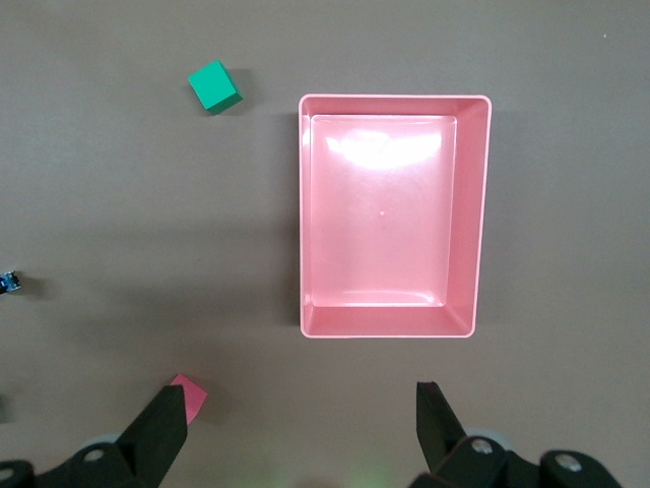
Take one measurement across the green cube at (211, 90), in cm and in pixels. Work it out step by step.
True span ≈ 5.1 cm
Edge pixels: (198, 98), (230, 79)
Apparent span = sqrt((230 - 198)^2 + (98 - 79)^2) = 37 px
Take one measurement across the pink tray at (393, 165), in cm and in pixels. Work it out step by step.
True span ≈ 32.3 cm
Edge pixels: (395, 96), (395, 336)
Apparent span = 336 - 96 = 240 px
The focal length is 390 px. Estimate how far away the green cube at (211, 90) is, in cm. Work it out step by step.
Depth = focal length * true span / apparent span = 390 * 5.1 / 37 = 53.8 cm
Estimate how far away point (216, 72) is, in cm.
52.8
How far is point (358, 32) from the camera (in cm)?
56.0
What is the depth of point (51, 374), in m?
0.664
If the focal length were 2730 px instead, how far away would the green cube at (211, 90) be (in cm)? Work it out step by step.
Depth = focal length * true span / apparent span = 2730 * 5.1 / 37 = 376.3 cm
